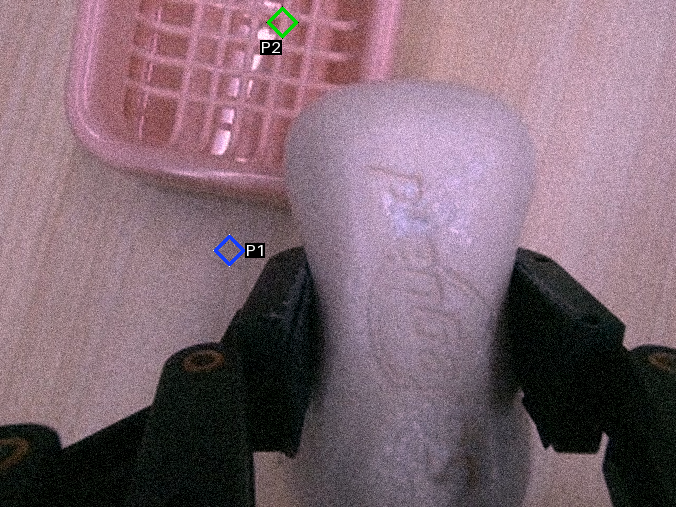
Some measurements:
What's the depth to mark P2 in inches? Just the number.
5.5
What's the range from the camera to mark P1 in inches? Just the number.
6.1
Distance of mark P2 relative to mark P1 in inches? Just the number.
2.9
